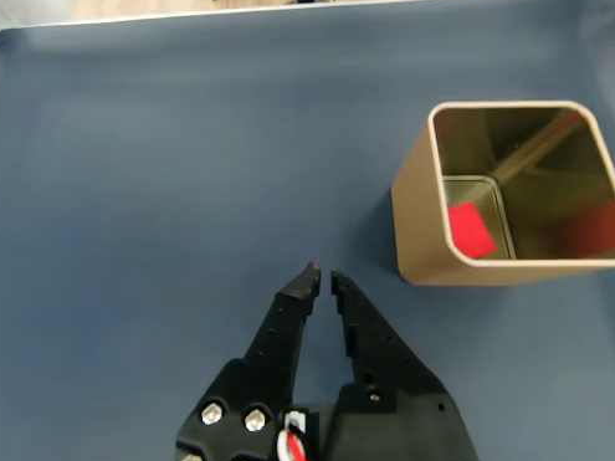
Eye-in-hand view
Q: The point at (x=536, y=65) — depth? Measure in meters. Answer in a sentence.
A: In this image, the depth of the point at (x=536, y=65) is roughly 0.269 m.
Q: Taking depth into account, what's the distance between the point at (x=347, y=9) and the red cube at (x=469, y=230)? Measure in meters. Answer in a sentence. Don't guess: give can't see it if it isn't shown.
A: The distance from the point at (x=347, y=9) to the red cube at (x=469, y=230) is 0.252 m.
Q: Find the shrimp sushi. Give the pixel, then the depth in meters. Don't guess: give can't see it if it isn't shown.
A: can't see it
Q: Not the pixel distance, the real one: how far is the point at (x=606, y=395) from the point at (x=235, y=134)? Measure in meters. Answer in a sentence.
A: The distance separating the point at (x=606, y=395) and the point at (x=235, y=134) is roughly 0.324 m.
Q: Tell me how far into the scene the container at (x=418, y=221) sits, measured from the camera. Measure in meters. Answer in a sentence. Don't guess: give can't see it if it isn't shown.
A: The container at (x=418, y=221) has a depth from the camera of 0.183 m.
